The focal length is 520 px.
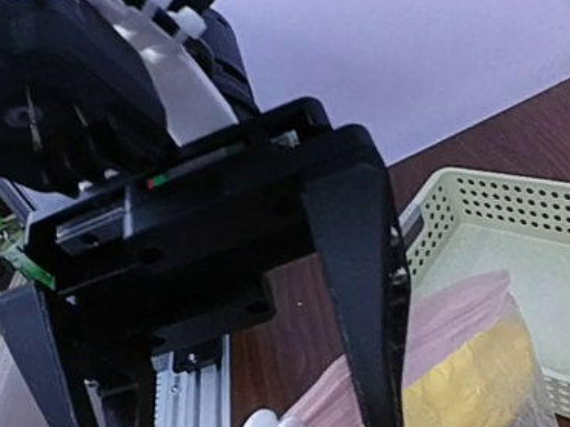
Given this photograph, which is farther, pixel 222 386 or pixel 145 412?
pixel 222 386

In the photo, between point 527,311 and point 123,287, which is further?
point 527,311

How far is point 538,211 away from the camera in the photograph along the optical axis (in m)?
0.52

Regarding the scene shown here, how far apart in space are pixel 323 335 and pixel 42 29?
0.56 meters

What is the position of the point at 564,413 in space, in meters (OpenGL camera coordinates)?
(0.239, -0.169, -0.378)

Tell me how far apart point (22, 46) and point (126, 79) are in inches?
1.11

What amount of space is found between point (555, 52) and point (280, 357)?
654 mm

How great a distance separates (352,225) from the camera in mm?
117

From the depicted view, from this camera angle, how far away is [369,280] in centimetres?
11.2

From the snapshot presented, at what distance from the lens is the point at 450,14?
724mm

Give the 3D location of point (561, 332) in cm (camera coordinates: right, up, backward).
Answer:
(26.7, -11.4, -44.6)

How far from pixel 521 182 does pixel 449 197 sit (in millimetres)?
100

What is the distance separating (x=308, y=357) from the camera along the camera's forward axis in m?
0.58

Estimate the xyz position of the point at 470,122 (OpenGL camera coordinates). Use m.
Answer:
(0.308, 0.148, -0.817)

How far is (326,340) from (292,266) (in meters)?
0.15

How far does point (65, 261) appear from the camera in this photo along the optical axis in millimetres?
153

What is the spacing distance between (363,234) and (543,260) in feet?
1.58

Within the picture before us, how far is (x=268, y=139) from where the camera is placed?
13.7cm

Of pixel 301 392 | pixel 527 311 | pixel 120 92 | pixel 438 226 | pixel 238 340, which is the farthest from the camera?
pixel 238 340

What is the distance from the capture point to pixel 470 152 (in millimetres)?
722

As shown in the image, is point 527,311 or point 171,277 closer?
point 171,277

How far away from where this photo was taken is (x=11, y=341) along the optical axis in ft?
0.42

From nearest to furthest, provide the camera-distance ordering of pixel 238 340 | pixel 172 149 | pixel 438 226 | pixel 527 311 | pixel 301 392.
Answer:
pixel 172 149
pixel 527 311
pixel 301 392
pixel 438 226
pixel 238 340
